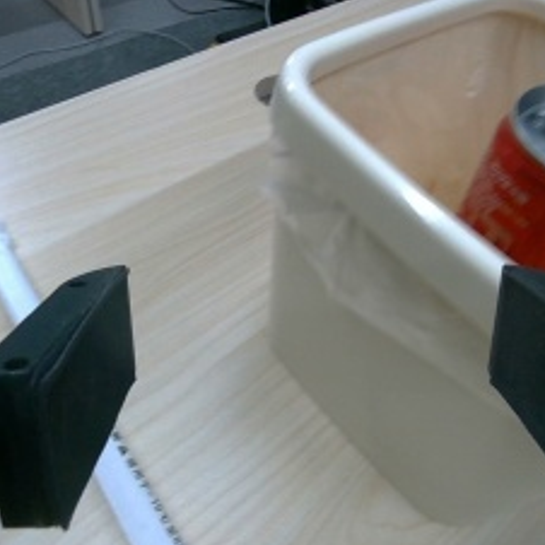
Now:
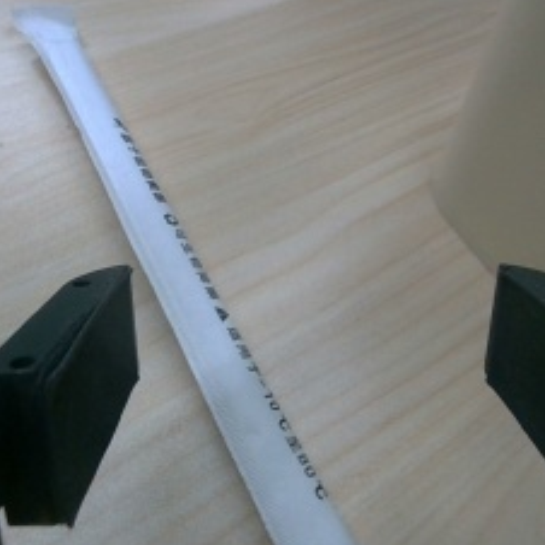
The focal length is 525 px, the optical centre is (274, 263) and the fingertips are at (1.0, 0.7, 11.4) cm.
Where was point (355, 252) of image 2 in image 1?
[214, 388]
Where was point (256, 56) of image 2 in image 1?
[142, 241]
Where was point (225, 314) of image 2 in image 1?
[125, 449]
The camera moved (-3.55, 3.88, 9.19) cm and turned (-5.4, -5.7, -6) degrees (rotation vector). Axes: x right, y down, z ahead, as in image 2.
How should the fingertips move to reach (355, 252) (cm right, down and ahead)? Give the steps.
Same point in image 1: (214, 388)
Lens distortion: small
Without the rotation = (214, 388) rotated by (5.4, 5.7, 6) degrees = (257, 332)
Disparity in x = 257 − 355 = -98 px
Pixels from centre = 257 − 274 = -17 px
Depth = (focal length × move right − pixels from centre × move ahead) / disparity = (525 × (-3.55) − (-17) × 9.19) / (-98) = (-1863.75 − (-156.23)) / (-98) = -1707.52 / (-98) = 17.4 cm
Right of the camera = (x − centre x) × depth / focal length = (355 − 274) × 17.4 / 525 = 2.7 cm
Down from the camera = (y − centre y) × depth / focal length = (252 − 263) × 17.4 / 525 = -0.4 cm
Offset = (right, down, depth) − fingertips = (2.7, -0.4, 17.4) − (1.0, 0.7, 11.4) = (1.7, -1.1, 6.0) cm
Between the fingers? no
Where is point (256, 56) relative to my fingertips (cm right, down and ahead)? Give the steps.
Same point in image 1: (142, 241)
Lens distortion: small
Without the rotation = (142, 241) rotated by (5.4, 5.7, 6) degrees = (201, 181)
Disparity in y = 181 − 56 = 125 px
Pixels from centre = 181 − 263 = -82 px
Depth = (focal length × move down − pixels from centre × move ahead) / disparity = (525 × 3.88 − (-82) × 9.19) / 125 = (2037 − (-753.58)) / 125 = 2790.58 / 125 = 22.3 cm
Right of the camera = (x − centre x) × depth / focal length = (256 − 274) × 22.3 / 525 = -0.8 cm
Down from the camera = (y − centre y) × depth / focal length = (56 − 263) × 22.3 / 525 = -8.8 cm
Offset = (right, down, depth) − fingertips = (-0.8, -8.8, 22.3) − (1.0, 0.7, 11.4) = (-1.8, -9.5, 10.9) cm
Between the fingers? no
